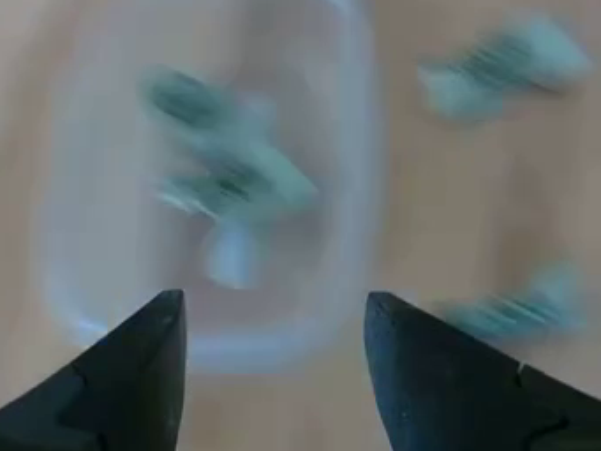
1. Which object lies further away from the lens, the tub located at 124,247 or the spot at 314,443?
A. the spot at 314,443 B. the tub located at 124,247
B.
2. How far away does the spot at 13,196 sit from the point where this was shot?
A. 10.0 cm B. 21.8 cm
B.
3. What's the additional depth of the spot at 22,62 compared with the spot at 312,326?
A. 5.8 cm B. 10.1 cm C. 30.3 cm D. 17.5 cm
A.
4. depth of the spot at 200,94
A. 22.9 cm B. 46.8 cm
A.
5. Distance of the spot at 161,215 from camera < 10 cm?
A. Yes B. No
B.
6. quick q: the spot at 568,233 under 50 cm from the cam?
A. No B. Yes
B.
